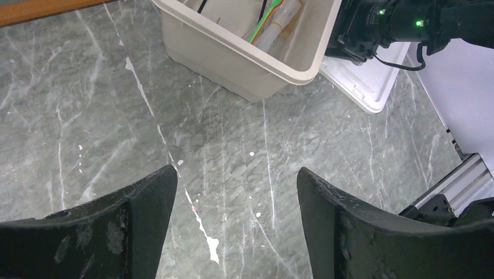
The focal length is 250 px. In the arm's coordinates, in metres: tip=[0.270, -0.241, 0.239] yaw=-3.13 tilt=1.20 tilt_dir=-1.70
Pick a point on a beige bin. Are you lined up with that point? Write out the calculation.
Beige bin: at (204, 46)
Spot straight below the gripper: (183, 196)
Gap right in the picture ~ -0.004 m
Gap up in the picture ~ 0.171 m
Picture right, in the arm's axes = (cos(yaw), sin(yaw)) = (cos(-3.13), sin(-3.13)) = (-1.000, -0.012)
Picture up, in the arm's axes = (-sin(yaw), cos(yaw)) = (0.012, -1.000)
Move = gap right * picture right + gap up * picture up = -0.004 * (-1.000, -0.012) + 0.171 * (0.012, -1.000) = (0.006, -0.171) m
Target = tip + move = (0.270, -0.241) + (0.006, -0.171) = (0.276, -0.412) m
Distance to move = sqrt(0.006**2 + (-0.171)**2) = 0.171 m
Lined up (within 0.02 m)? 0.171 >= 0.02, so no
